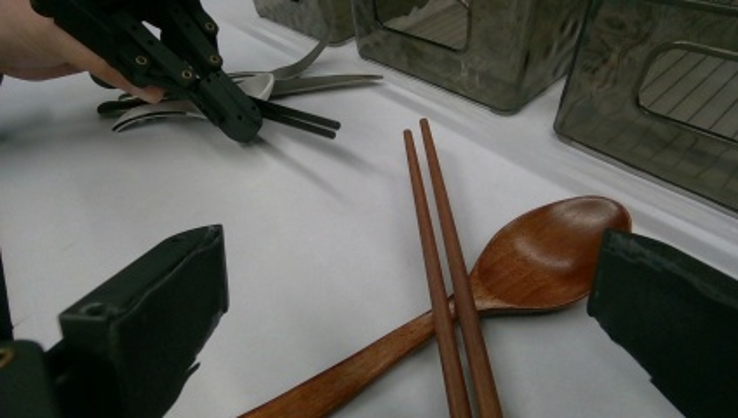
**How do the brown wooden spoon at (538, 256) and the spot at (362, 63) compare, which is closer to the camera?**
brown wooden spoon at (538, 256)

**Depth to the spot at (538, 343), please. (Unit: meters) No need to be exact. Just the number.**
0.14

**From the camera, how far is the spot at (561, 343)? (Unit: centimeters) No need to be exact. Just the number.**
14

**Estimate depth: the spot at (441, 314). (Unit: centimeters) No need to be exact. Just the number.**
13

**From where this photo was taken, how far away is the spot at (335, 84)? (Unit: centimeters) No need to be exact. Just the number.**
28

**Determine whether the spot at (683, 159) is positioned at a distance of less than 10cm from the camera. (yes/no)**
no

